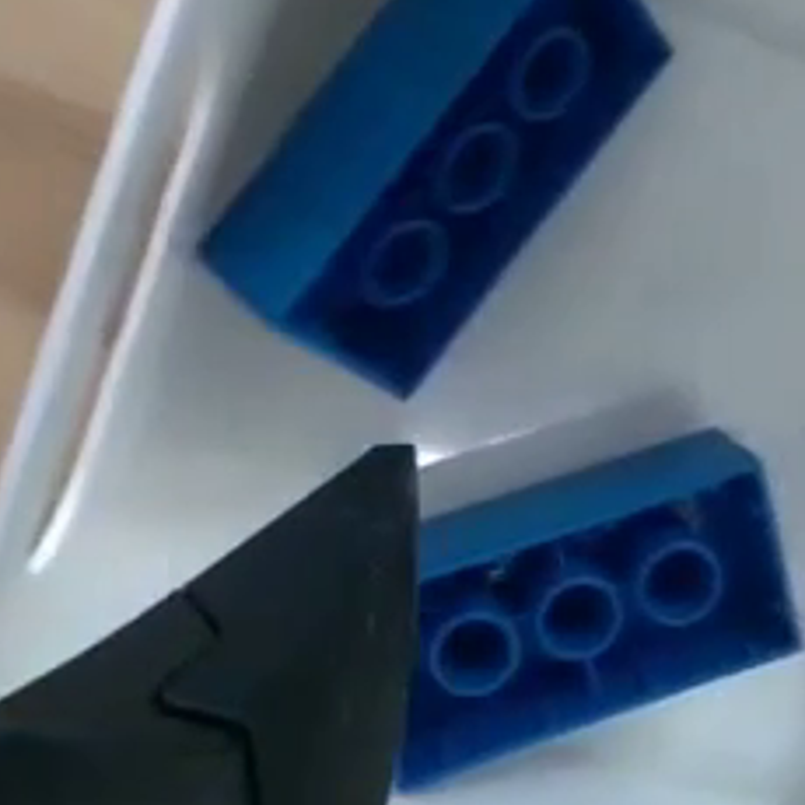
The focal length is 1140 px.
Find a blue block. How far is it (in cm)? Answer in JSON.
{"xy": [498, 64], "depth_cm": 15.1}
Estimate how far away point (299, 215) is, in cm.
15.4
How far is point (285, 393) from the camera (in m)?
0.183
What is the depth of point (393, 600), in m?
0.089
